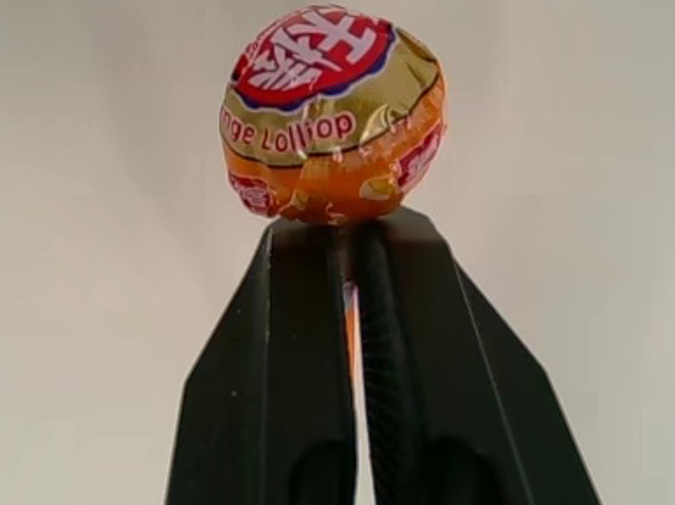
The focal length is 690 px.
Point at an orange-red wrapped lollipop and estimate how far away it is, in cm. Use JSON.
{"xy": [332, 118], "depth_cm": 7.9}
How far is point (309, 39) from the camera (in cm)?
8.5
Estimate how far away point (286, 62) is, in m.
0.08
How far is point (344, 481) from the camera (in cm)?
6.1
